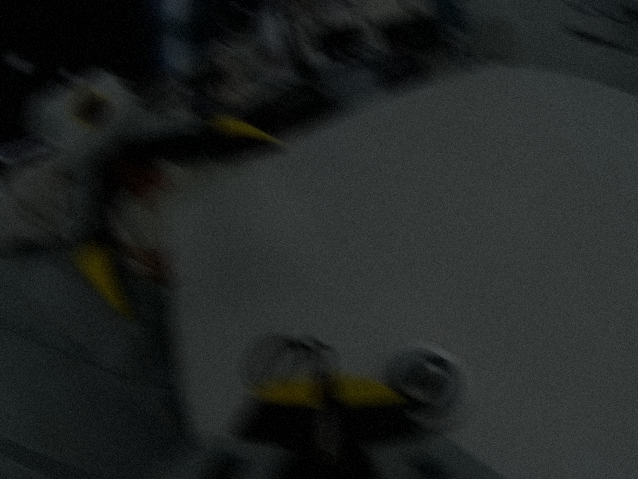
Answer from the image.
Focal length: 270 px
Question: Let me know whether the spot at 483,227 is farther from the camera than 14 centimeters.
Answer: yes

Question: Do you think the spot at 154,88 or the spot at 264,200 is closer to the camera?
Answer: the spot at 264,200

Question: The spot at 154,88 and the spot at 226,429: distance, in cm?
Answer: 645.0 centimeters

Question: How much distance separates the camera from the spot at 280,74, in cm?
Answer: 63.7 centimeters

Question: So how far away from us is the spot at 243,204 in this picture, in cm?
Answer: 36.6 centimeters

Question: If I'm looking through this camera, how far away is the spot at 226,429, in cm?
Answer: 13.0 centimeters

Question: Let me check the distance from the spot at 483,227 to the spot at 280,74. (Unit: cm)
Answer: 67.6 centimeters

